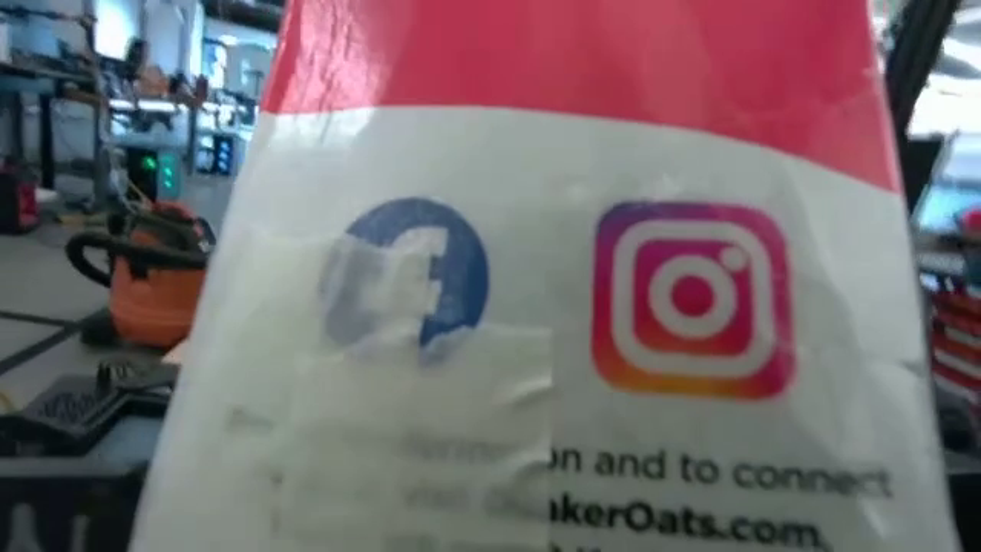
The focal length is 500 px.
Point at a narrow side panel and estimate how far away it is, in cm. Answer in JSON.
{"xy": [567, 308], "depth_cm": 5.4}
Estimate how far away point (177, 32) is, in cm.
370.4
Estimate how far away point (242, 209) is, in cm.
6.0
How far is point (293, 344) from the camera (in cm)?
5.5
